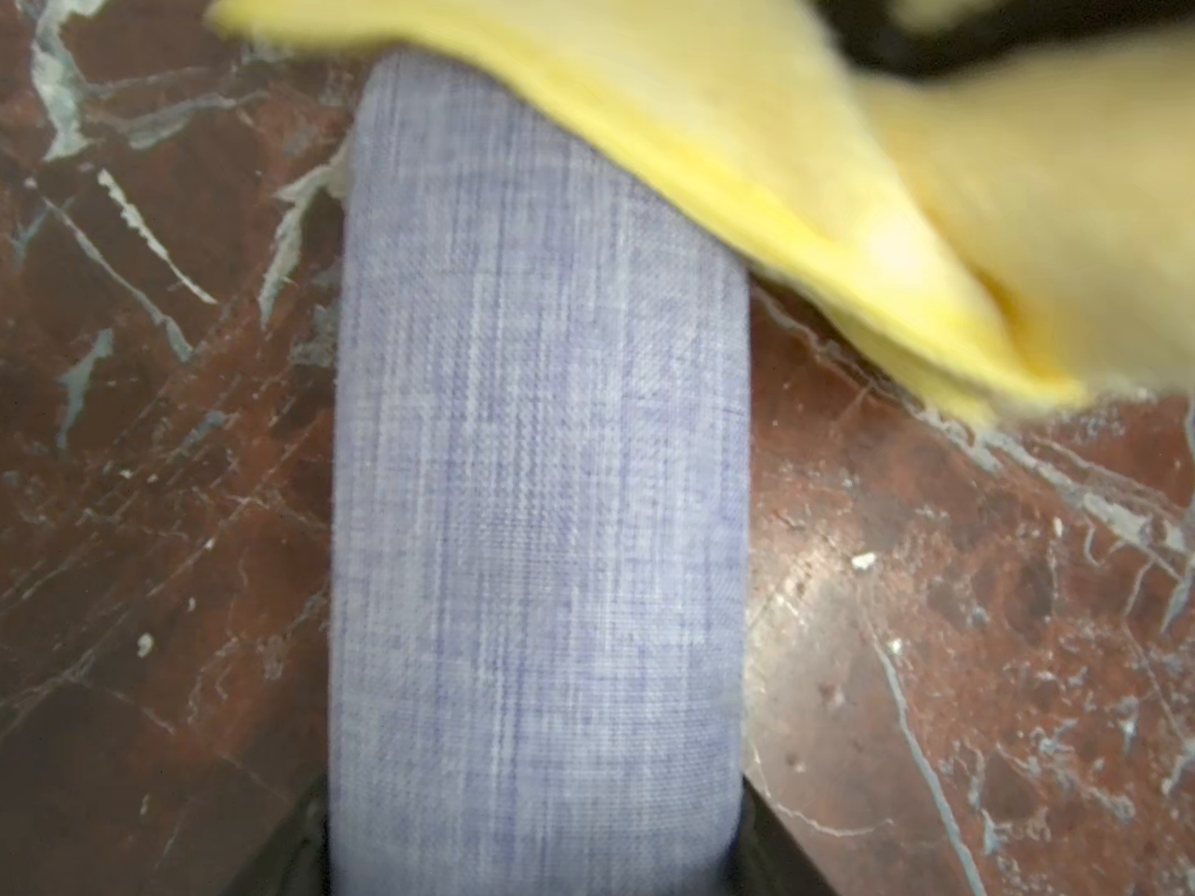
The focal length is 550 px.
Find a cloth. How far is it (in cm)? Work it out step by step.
Location: (543, 403)
Edge pixels: (334, 515), (746, 524)
Size in the image = √((746 - 334)² + (524 - 515)²) = 412 px
Real size ≈ 5.7 cm
Depth = focal length · real size / size in the image = 550 · 5.7 / 412 = 7.6 cm
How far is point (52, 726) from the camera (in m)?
0.099
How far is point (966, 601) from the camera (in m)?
0.115
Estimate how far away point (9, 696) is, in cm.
9.9
